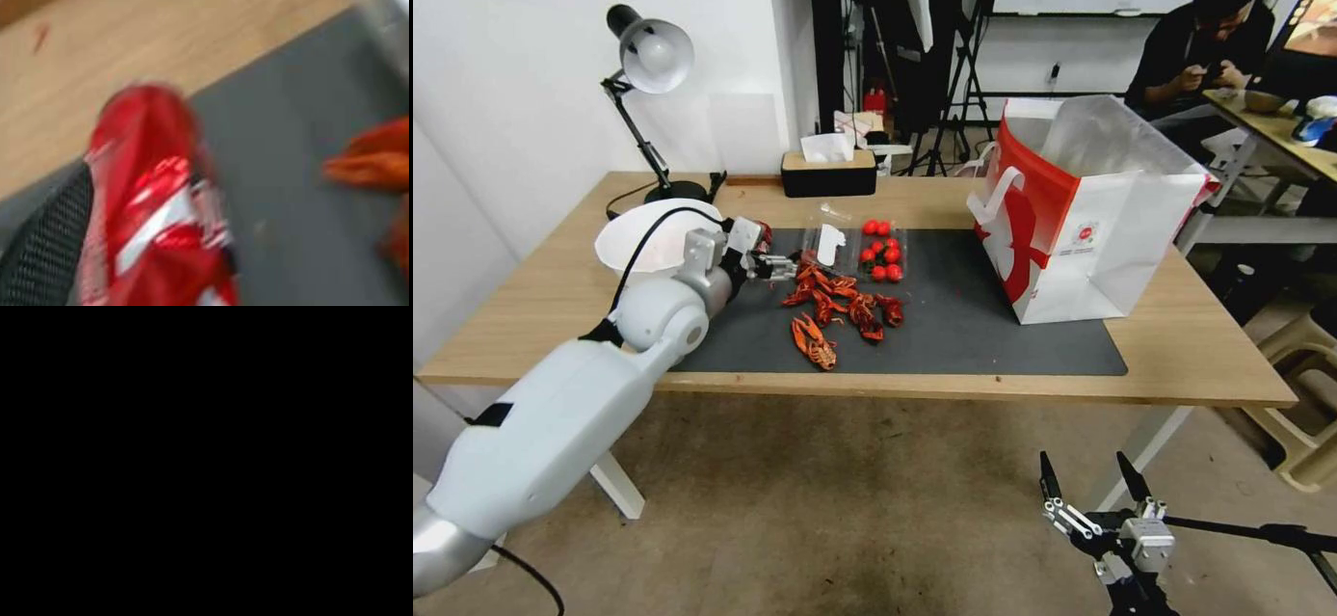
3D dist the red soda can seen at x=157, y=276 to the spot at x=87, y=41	26.3cm
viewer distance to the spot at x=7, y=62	44.4cm
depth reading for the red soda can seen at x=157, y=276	20.0cm
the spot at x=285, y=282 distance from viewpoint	23.6cm
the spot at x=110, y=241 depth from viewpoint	21.9cm
